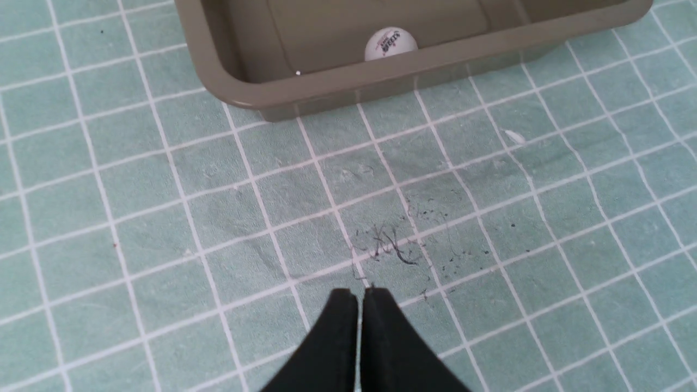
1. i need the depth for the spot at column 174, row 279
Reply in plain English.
From the viewpoint of this photo, the spot at column 174, row 279 is 12.4 inches away.
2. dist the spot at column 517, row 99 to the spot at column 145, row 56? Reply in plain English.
The real-world distance between the spot at column 517, row 99 and the spot at column 145, row 56 is approximately 11.3 inches.
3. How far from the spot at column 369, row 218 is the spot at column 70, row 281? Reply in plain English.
In the real scene, the spot at column 70, row 281 and the spot at column 369, row 218 are separated by 7.7 inches, point to point.
